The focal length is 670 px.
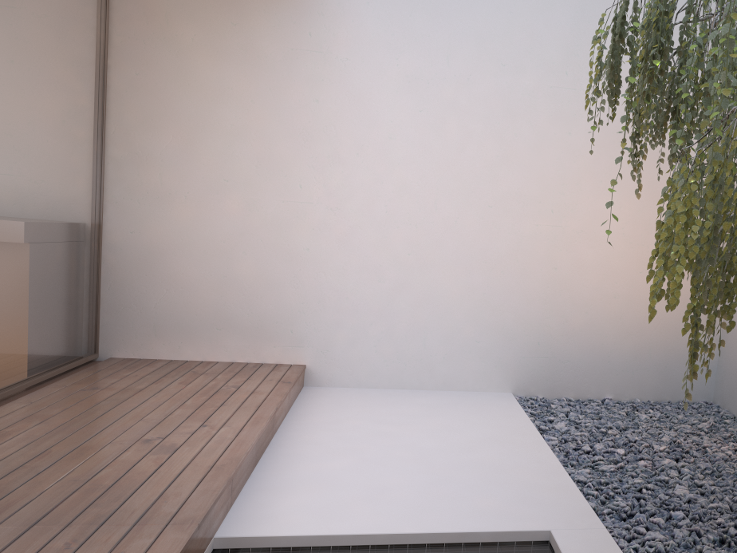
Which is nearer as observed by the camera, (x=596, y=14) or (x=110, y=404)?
(x=110, y=404)

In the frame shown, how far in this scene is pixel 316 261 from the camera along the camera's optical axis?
4.35 metres

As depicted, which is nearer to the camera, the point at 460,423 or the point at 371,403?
the point at 460,423

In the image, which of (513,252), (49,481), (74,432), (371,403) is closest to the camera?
(49,481)

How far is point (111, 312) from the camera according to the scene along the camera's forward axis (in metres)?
4.42

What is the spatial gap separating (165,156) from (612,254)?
2.75 metres

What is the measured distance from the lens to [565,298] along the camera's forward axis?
4304mm

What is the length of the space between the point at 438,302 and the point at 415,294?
0.51 ft

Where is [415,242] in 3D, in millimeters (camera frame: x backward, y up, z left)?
(-4321, 216, -287)

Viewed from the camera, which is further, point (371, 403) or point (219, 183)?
point (219, 183)

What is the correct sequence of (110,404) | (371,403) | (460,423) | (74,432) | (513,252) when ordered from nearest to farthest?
(74,432)
(110,404)
(460,423)
(371,403)
(513,252)

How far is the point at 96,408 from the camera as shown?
3304 millimetres

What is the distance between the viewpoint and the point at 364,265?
14.3ft

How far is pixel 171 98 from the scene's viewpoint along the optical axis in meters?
4.32

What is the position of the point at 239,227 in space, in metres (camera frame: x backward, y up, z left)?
(-4.36, 0.28, 0.73)

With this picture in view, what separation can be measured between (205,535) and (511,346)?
8.45 ft

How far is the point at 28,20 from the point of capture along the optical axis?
3.53 metres

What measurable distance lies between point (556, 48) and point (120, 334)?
3098 millimetres

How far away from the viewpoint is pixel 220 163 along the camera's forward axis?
4336 millimetres

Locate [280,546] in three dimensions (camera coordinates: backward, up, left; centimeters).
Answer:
(-230, -88, 26)

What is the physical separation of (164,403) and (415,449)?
1.16m

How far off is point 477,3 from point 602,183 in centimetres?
135

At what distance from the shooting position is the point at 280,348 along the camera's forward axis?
14.4ft
